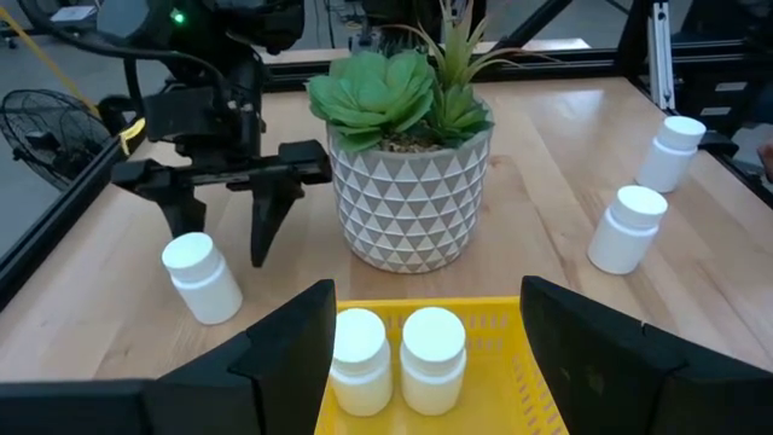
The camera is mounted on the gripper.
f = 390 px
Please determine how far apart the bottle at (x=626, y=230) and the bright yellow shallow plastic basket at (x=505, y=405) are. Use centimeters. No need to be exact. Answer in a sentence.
Going straight from the bottle at (x=626, y=230) to the bright yellow shallow plastic basket at (x=505, y=405) covers 17 centimeters.
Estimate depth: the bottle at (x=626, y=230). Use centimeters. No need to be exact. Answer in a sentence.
The bottle at (x=626, y=230) lies at roughly 31 centimeters from the camera.
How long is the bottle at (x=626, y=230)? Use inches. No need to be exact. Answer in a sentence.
Measured along its longest side, the bottle at (x=626, y=230) is about 3 inches.
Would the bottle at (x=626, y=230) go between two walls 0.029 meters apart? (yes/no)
No
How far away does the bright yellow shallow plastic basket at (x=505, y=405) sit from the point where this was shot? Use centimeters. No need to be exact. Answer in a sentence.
In camera coordinates, the bright yellow shallow plastic basket at (x=505, y=405) has a depth of 26 centimeters.
